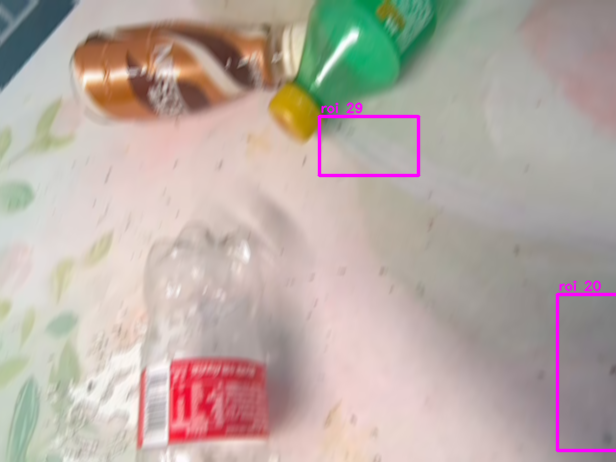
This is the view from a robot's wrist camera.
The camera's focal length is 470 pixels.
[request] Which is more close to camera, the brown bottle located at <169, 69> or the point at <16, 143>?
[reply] The brown bottle located at <169, 69>
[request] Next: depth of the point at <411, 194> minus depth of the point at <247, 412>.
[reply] 6.3 centimeters
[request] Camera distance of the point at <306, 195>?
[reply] 28.9 centimeters
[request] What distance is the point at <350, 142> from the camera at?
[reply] 29.4 centimeters
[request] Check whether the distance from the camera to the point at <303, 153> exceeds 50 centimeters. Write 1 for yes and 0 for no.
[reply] 0
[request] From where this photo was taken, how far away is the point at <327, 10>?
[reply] 26.2 centimeters
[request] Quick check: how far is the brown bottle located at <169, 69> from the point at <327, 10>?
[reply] 10.7 centimeters
